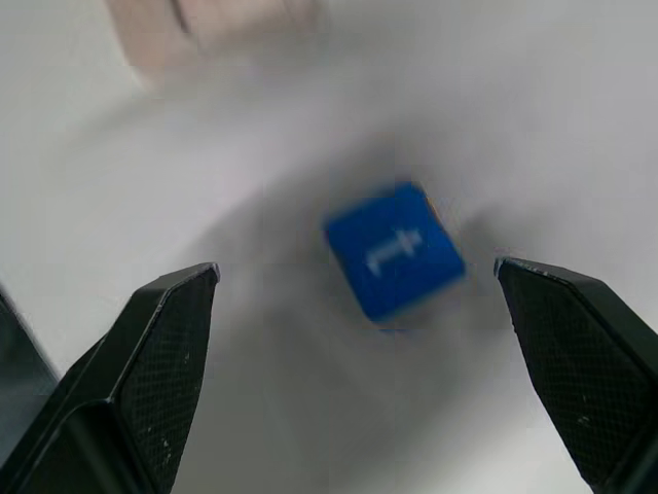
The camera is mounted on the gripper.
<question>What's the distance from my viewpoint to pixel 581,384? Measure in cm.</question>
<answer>About 7.1 cm from the camera.</answer>
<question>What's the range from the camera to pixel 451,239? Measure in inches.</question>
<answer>That's 5.1 in.</answer>
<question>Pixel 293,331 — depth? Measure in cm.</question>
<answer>12.4 cm or so.</answer>
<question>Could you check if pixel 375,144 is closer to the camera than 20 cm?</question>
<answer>yes</answer>
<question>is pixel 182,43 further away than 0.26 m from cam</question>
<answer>no</answer>
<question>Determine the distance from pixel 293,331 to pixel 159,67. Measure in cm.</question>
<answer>I'd say 10.1 cm.</answer>
